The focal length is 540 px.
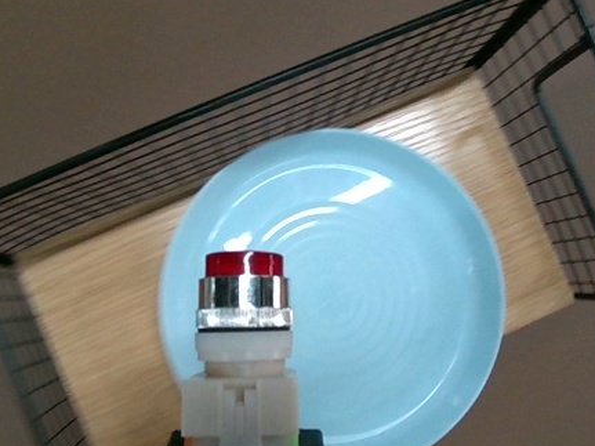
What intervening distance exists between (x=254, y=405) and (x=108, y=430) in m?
0.193

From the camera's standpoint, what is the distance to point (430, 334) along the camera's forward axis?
299mm

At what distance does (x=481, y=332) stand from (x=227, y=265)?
0.195m

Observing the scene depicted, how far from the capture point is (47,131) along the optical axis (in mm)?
457

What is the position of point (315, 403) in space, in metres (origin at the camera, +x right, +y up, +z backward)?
(0.010, -0.101, -0.291)

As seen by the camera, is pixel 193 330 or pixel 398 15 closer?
pixel 193 330

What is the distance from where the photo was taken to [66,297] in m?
0.298

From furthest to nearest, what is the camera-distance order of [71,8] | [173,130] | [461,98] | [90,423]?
1. [71,8]
2. [461,98]
3. [90,423]
4. [173,130]

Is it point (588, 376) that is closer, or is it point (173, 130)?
point (173, 130)

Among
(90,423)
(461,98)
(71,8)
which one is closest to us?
(90,423)

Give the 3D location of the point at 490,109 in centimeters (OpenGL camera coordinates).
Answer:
(11.6, 6.8, -33.1)

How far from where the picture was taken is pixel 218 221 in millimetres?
296

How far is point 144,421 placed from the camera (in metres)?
0.293

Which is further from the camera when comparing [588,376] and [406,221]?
[588,376]

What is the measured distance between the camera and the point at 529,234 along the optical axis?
0.322 m

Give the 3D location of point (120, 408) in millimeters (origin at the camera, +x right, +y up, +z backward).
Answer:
(-100, -105, -293)

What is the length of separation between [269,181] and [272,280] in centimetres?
15.5

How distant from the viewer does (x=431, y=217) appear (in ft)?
0.993

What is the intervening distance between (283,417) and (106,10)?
1.442ft

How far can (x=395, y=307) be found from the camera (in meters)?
0.300

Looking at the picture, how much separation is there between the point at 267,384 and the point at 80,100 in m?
0.397

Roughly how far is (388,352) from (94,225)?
18.2cm

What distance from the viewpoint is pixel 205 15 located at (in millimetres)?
478
